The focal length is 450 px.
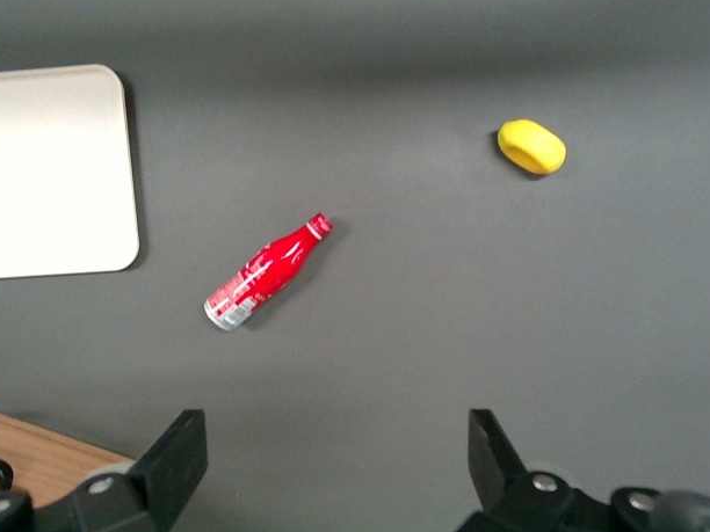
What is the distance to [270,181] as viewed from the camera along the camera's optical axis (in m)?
0.59

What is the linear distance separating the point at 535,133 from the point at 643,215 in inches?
7.33

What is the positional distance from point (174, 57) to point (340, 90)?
0.22 meters

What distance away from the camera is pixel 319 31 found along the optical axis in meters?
0.58

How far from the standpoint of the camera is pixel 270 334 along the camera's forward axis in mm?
601

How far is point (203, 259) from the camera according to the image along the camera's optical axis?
59.9 cm

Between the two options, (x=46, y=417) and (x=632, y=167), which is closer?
(x=632, y=167)

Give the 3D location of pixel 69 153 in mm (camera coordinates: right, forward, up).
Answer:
(-383, 598, 151)

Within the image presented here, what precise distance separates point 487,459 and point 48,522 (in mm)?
101

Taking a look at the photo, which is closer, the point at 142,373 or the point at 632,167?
the point at 632,167

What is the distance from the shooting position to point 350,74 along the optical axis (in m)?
0.58

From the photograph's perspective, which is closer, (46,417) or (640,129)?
(640,129)

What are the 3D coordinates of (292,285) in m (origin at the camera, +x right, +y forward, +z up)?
(-0.082, 0.596, -0.026)

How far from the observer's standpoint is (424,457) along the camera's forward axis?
1.971 ft

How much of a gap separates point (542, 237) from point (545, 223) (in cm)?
1.9

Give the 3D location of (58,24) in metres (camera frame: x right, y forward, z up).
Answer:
(-0.393, 0.591, 0.320)

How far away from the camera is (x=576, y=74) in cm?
56.7

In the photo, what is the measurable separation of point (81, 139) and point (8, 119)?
0.10m

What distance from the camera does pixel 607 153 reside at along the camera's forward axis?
0.57m

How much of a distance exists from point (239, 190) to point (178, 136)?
10.9 centimetres

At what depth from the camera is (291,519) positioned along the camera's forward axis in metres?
0.61
